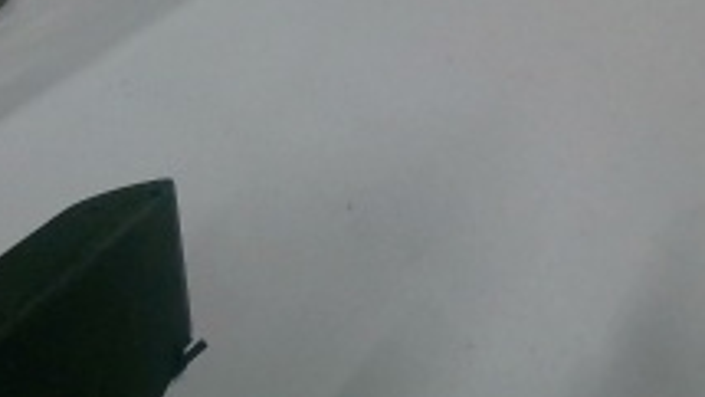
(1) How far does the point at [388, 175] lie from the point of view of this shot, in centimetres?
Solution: Approximately 16.2cm.
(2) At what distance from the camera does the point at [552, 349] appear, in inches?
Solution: Approximately 5.4in.
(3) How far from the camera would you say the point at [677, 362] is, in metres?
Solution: Approximately 0.135m.
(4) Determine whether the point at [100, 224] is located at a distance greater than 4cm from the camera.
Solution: Yes.
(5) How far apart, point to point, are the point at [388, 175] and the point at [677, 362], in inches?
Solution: Approximately 2.9in.
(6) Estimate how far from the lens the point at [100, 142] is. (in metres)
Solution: Approximately 0.168m.
